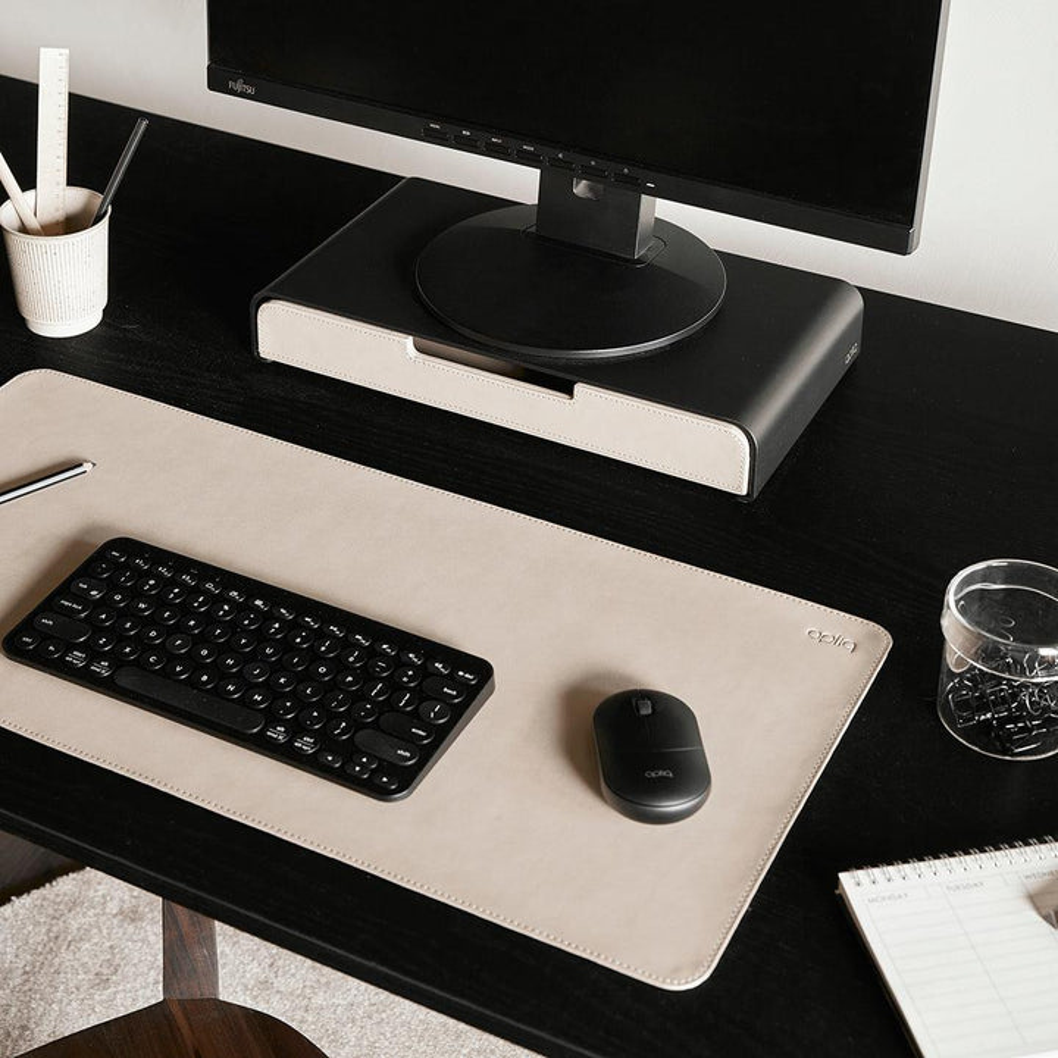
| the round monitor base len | 0.24 meters |
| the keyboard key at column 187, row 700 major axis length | 0.10 meters |
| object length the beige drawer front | 0.39 meters |
